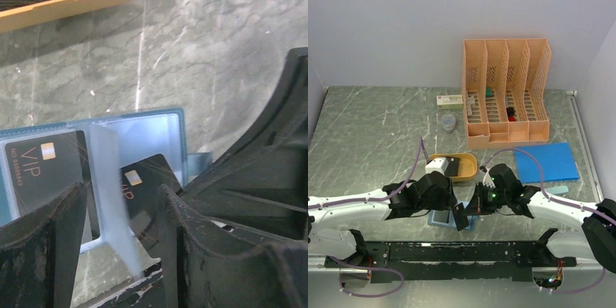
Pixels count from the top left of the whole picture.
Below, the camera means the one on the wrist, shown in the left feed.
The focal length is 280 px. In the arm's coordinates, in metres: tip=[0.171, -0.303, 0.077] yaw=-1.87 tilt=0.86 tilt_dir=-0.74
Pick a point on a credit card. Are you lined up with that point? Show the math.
Credit card: at (145, 187)
Spot straight below the gripper: (86, 168)
Gap right in the picture ≈ 0.031 m
Gap up in the picture ≈ -0.009 m
Picture right, in the arm's axes = (cos(yaw), sin(yaw)) = (cos(-1.87), sin(-1.87)) = (-0.295, -0.956)
Picture up, in the arm's axes = (-sin(yaw), cos(yaw)) = (0.956, -0.295)
Move = gap right · picture right + gap up · picture up = 0.031 · (-0.295, -0.956) + (-0.009) · (0.956, -0.295) = (-0.018, -0.027) m
Target = tip + move = (0.171, -0.303) + (-0.018, -0.027) = (0.153, -0.330) m
Length of the move = √((-0.018)² + (-0.027)²) = 0.032 m
Lined up (within 0.02 m)? 0.032 ≥ 0.02, so no
